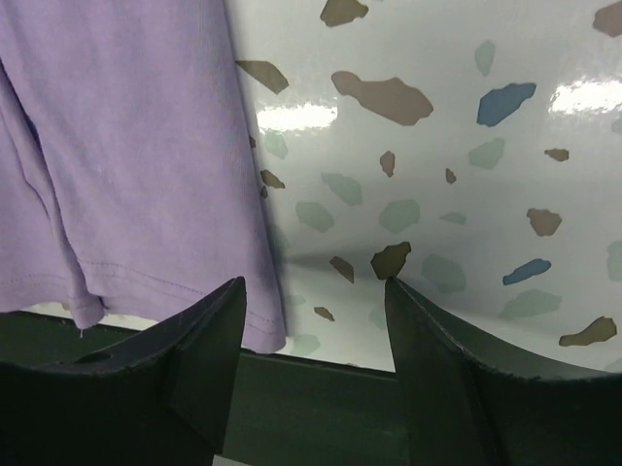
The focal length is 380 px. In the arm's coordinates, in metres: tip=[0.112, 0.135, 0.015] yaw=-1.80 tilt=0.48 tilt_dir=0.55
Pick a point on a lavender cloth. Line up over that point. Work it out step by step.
Lavender cloth: pixel (130, 216)
Where the gripper would land: (324, 269)
Offset right in the image: about -0.095 m
Offset up in the image: about 0.009 m
Image right, in the arm's axes = (cos(yaw), sin(yaw)) = (cos(-1.80), sin(-1.80)) = (-0.227, -0.974)
Image up, in the arm's axes = (-sin(yaw), cos(yaw)) = (0.974, -0.227)
Move = offset right * image right + offset up * image up = -0.095 * (-0.227, -0.974) + 0.009 * (0.974, -0.227) = (0.030, 0.090) m
Target = tip + move = (0.112, 0.135) + (0.030, 0.090) = (0.142, 0.225) m
Distance to move = sqrt(0.030^2 + 0.090^2) = 0.095 m
Lined up before the move (within 0.02 m)? 0.095 >= 0.02, so no
